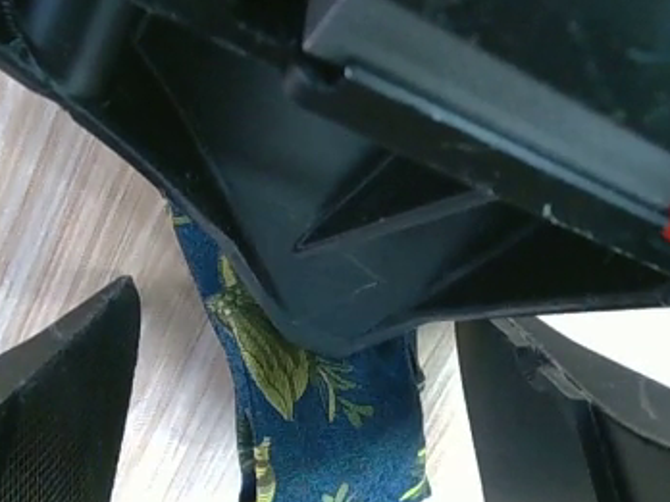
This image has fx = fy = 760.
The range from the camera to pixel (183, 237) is 13.7 centimeters.
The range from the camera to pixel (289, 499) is 13.3 centimeters.
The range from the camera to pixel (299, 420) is 13.2 centimeters.
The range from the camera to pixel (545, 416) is 9.7 centimeters.
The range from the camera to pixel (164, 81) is 7.5 centimeters.
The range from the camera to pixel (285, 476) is 13.2 centimeters.
